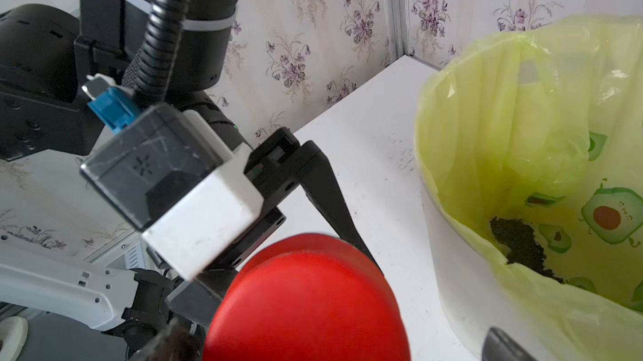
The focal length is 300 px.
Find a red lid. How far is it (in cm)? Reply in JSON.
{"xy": [307, 350], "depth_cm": 9.0}
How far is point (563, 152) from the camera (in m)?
0.321
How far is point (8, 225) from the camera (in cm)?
57.9
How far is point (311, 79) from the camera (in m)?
0.781
